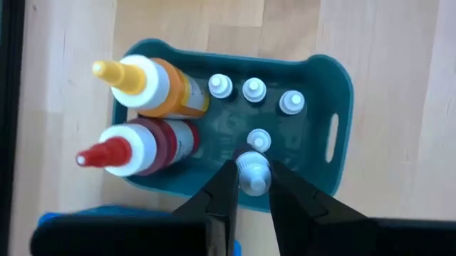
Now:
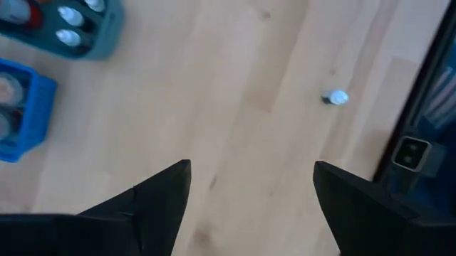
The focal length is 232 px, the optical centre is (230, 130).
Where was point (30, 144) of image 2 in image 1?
out of view
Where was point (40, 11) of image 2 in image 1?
[197, 129]
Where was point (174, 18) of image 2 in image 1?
[393, 87]
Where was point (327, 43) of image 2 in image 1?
out of view
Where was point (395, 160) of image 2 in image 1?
out of view
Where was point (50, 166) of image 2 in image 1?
out of view
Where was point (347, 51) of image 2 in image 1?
out of view
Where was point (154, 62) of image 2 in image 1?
[372, 161]
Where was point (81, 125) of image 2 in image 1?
out of view
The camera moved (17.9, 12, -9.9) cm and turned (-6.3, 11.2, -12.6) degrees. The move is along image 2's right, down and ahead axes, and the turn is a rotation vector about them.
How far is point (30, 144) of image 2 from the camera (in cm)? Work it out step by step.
Same point in image 1: out of view, so can't triangulate
Depth ≈ 28.8 cm
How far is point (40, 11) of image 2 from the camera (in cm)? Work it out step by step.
Same point in image 1: (197, 129)
Lens distortion: small
Without the rotation = (197, 129) rotated by (6.3, -11.2, 12.6) degrees = (153, 90)
Disparity in x = 153 − 40 = 113 px
Pixels from centre = 153 − 230 = -77 px
Depth = (focal length × move right − pixels from centre × move ahead) ÷ disparity = (232 × 17.9 − (-77) × (-9.9)) ÷ 113 = (4152.8 − 762.3) ÷ 113 = 3390.5 ÷ 113 = 30.0 cm
